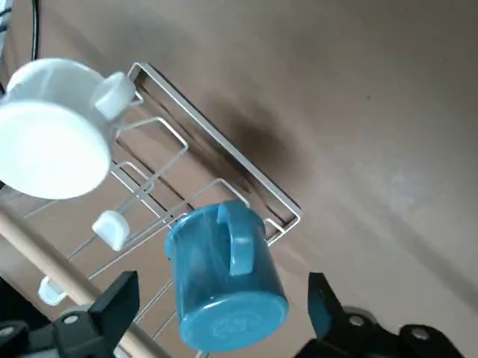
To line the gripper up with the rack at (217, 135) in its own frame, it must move 8 cm up.
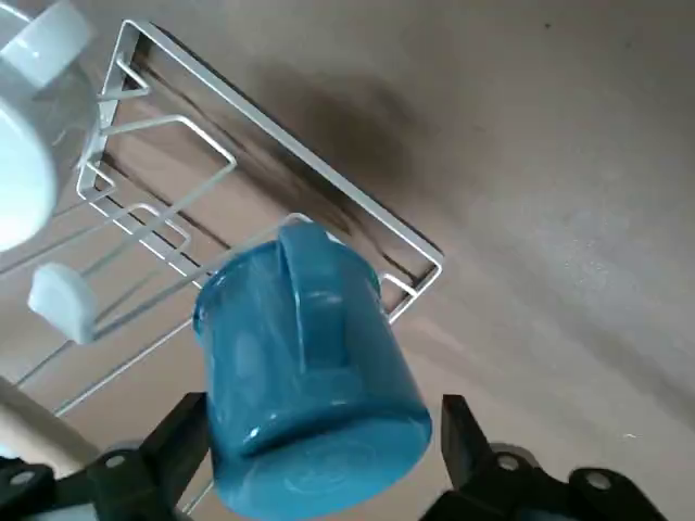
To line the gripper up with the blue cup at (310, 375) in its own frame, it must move 3 cm up.
